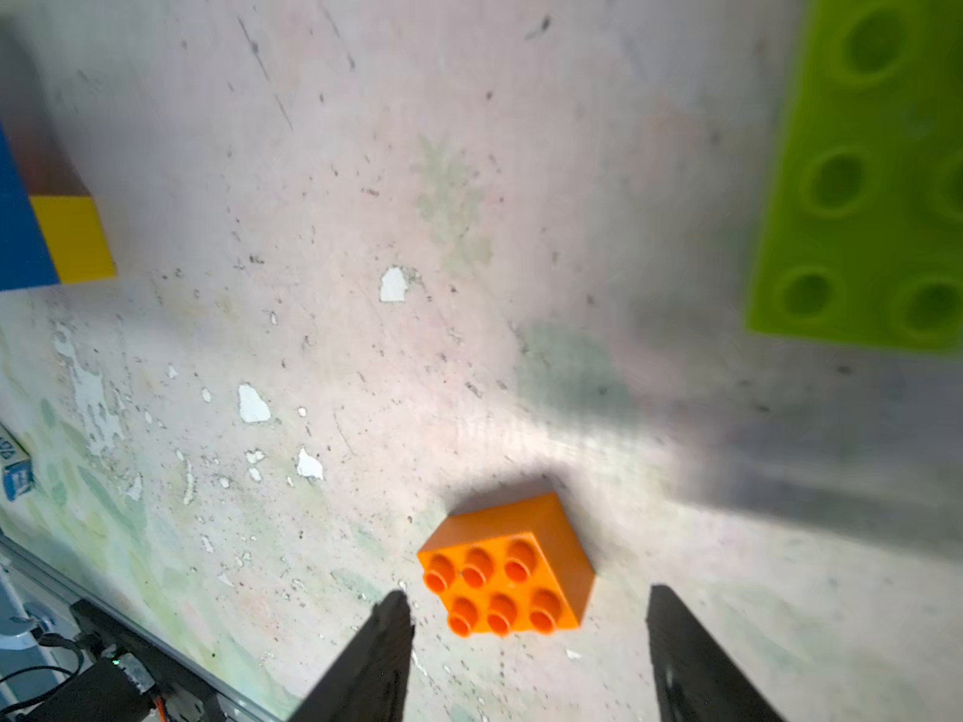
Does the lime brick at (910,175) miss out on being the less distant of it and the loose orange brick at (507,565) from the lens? no
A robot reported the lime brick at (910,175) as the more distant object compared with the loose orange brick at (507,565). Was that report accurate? no
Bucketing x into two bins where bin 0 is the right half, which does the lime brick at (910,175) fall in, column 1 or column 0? column 0
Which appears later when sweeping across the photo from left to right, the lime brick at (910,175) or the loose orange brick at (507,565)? the lime brick
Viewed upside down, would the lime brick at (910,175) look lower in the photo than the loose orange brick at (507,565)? yes
